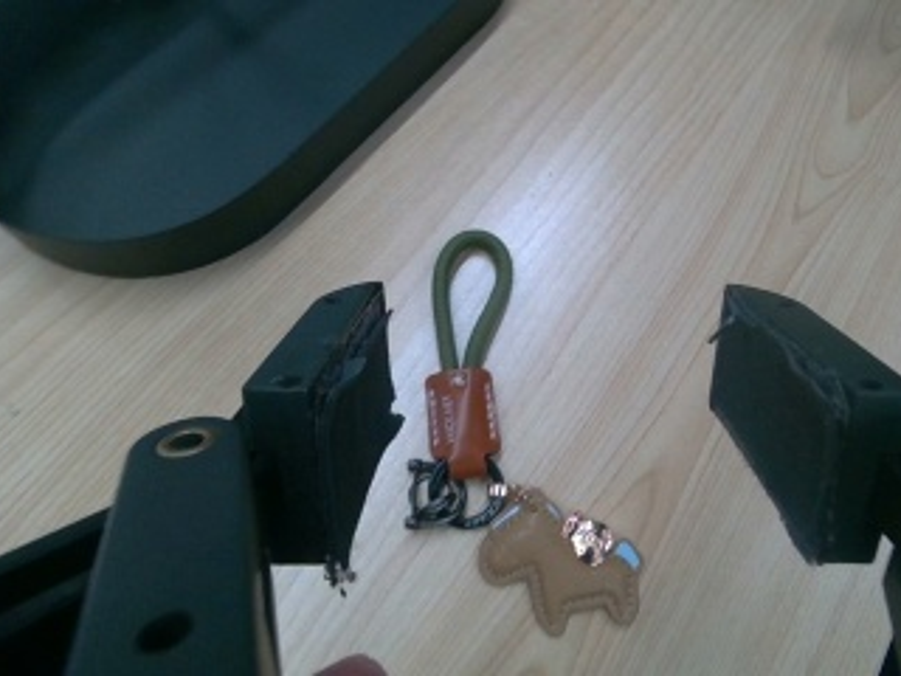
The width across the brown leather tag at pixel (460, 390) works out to 2.5 centimetres.
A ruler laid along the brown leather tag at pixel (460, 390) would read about 3.9 centimetres.
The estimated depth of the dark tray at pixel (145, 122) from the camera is 27.8 centimetres.
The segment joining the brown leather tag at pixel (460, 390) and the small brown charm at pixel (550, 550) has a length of 6.5 centimetres.
